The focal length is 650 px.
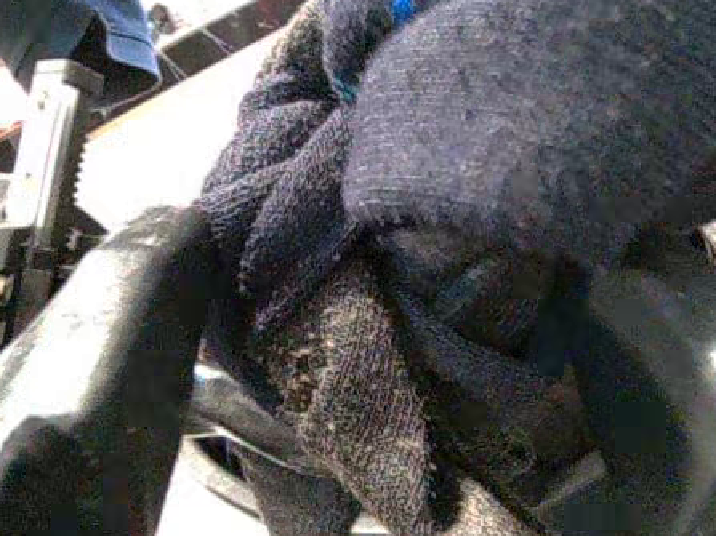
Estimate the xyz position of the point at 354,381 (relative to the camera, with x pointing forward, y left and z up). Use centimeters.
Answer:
(8.7, 0.1, -1.5)

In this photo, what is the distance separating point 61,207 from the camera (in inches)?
5.67

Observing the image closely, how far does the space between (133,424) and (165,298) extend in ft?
0.05

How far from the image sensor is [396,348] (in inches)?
3.47

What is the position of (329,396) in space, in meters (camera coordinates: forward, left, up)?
(0.087, 0.004, -0.017)

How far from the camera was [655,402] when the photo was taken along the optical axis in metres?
0.07

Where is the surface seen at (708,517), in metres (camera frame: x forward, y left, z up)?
(0.065, -0.034, -0.024)

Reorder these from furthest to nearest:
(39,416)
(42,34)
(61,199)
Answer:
(42,34) → (61,199) → (39,416)

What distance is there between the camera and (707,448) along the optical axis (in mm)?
63

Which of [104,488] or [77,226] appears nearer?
[104,488]

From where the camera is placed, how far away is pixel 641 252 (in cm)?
7.6

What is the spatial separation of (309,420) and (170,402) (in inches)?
0.83

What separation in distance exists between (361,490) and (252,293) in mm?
31

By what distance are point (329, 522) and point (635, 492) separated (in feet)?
0.23

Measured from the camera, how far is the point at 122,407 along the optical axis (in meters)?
0.06

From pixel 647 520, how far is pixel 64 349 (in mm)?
64

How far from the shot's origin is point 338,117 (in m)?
0.09

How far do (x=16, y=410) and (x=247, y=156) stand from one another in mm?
51

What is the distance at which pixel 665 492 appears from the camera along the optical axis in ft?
0.23

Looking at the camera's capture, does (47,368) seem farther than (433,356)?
No

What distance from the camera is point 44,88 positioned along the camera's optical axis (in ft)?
0.48

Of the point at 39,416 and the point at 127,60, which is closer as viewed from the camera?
the point at 39,416

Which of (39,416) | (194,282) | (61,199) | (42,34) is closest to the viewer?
(39,416)
